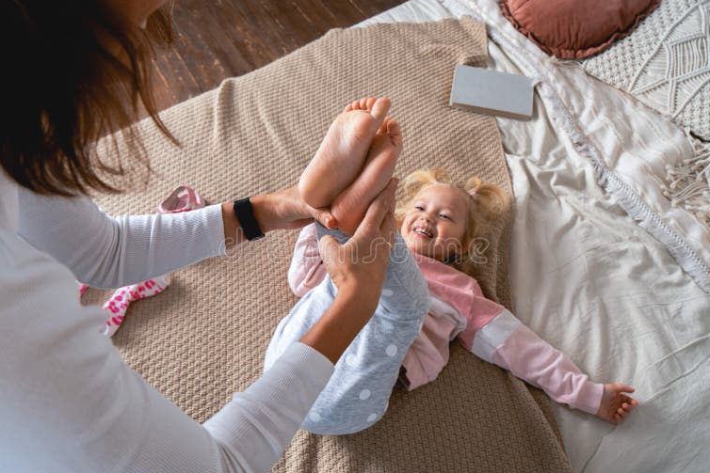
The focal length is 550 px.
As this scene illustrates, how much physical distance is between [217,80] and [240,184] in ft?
2.91

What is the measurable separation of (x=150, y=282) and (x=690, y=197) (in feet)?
4.07

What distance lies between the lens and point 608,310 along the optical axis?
1.15 metres

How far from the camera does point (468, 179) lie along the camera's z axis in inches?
53.6

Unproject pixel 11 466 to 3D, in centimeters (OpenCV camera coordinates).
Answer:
(-30, 20, 48)

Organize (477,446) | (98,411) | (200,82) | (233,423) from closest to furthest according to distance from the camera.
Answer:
(98,411) → (233,423) → (477,446) → (200,82)

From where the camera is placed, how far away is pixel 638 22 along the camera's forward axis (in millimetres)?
1495

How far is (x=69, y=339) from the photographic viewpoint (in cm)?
51

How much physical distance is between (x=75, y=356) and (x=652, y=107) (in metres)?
1.46

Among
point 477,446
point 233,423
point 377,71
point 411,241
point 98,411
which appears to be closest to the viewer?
point 98,411

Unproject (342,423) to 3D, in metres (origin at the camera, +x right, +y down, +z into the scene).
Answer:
(-0.02, 0.31, 0.91)

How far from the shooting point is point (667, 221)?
1.25 m

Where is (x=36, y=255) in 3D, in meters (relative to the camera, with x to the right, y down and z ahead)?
(-0.31, 0.02, 0.54)

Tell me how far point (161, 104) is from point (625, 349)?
1674 millimetres

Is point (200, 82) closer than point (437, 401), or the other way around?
point (437, 401)

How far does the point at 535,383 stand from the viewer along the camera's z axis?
107 centimetres

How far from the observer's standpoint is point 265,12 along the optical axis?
225 cm

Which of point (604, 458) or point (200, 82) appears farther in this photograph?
point (200, 82)

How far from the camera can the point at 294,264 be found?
1.14 m

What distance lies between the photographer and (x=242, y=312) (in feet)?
3.70

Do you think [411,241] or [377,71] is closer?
[411,241]

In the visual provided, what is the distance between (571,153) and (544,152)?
67 millimetres

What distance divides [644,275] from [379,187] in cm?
71
